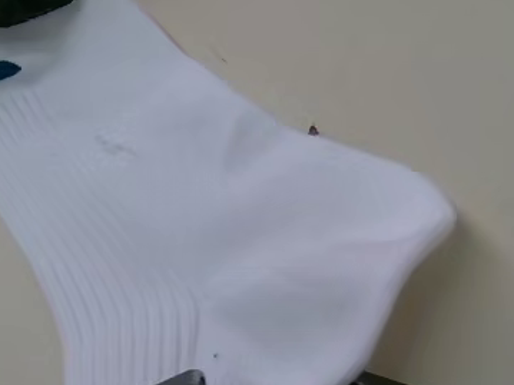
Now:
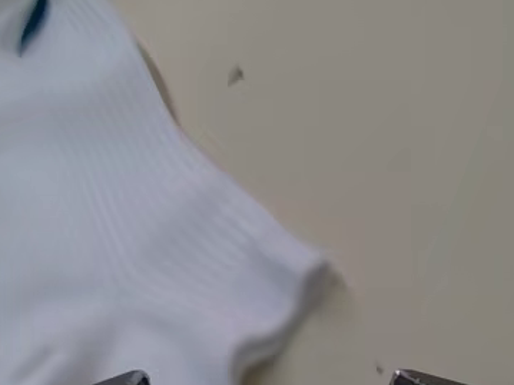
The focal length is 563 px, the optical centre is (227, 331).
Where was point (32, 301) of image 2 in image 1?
out of view
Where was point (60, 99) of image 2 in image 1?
[110, 224]
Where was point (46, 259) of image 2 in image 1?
out of view
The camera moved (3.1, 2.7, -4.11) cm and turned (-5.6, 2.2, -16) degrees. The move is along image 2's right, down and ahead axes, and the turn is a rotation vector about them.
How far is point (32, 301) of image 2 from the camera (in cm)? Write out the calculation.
Match in image 1: out of view, so can't triangulate
Depth by eye ~ 16.5 cm
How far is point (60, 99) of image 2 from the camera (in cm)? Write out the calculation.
Match in image 1: (110, 224)
Lens distortion: small
With the camera's turn undone = (110, 224) rotated by (5.6, -2.2, 16) degrees = (127, 133)
Shift in x = 127 - 60 = 67 px
Pixels from centre = 127 - 227 = -100 px
Depth = (focal length * move right - pixels from centre * move ahead) / shift = (563 * 3.1 - (-100) * (-4.11)) / 67 = (1745.3 - 411) / 67 = 1334.3 / 67 = 19.9 cm
